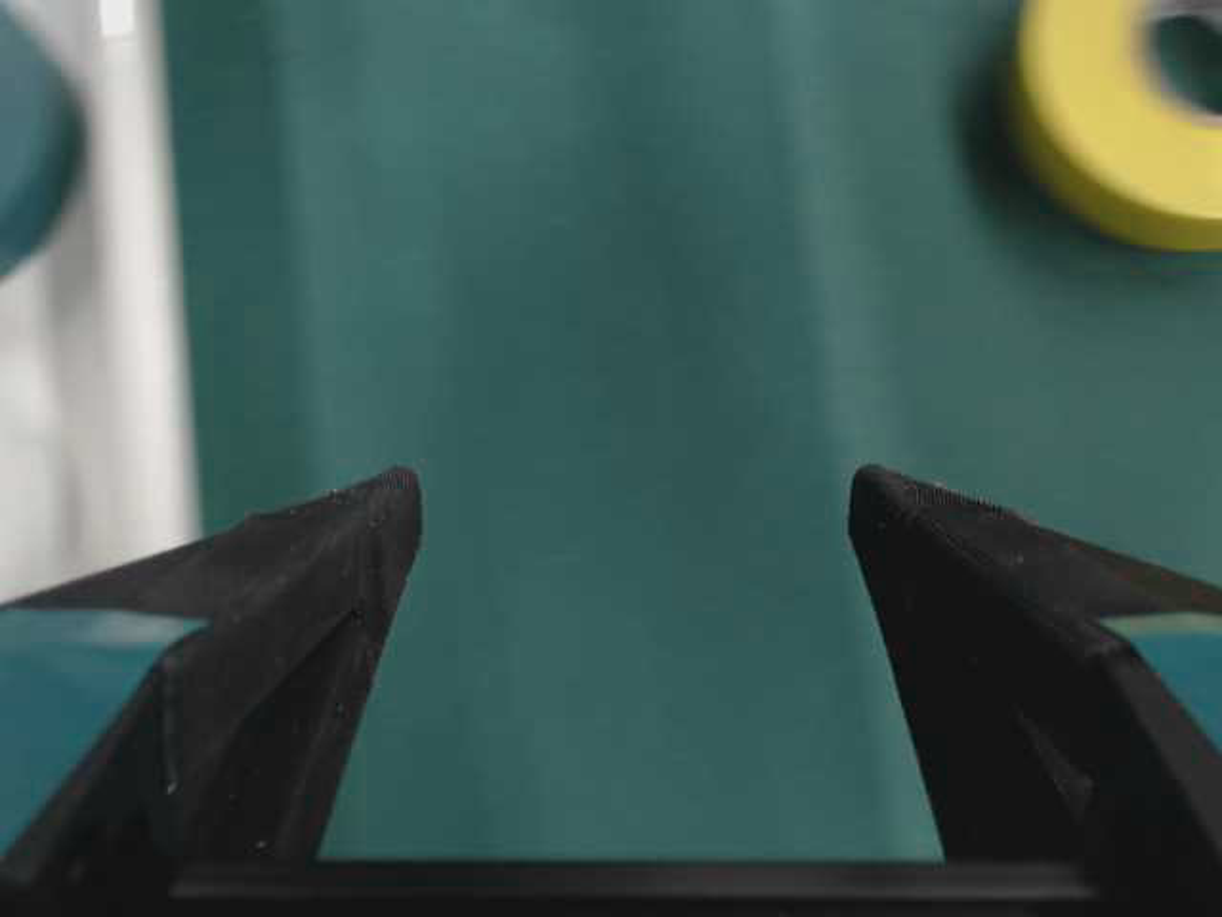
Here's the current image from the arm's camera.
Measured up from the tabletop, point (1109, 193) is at 1.6 centimeters.
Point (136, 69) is 4.0 centimeters above the tabletop.
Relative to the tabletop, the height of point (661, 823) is 0.0 centimeters.
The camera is 24.4 centimeters above the tabletop.
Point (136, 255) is 4.2 centimeters above the tabletop.
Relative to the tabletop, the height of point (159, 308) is 4.1 centimeters.
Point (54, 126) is 1.9 centimeters above the tabletop.
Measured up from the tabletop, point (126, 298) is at 4.2 centimeters.
